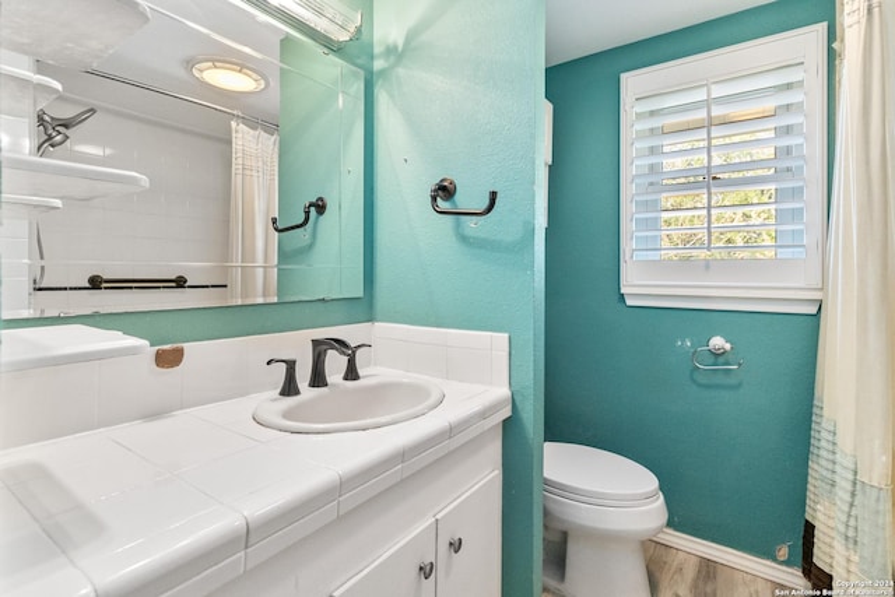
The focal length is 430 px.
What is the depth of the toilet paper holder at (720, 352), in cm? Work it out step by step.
Edge pixels: (691, 360), (742, 360)
Physical size ≈ 21.2 cm
Size in the image = 742 - 691 = 51 px
Distance from the camera = focal length × physical size / size in the image = 430 × 21.2 / 51 = 178.7 cm
